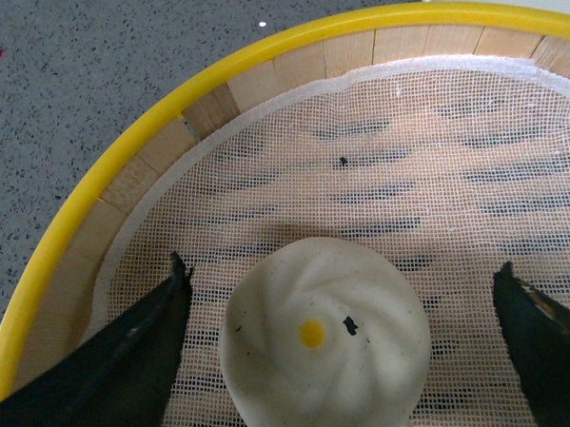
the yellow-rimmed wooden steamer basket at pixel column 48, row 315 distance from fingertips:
0.08 m
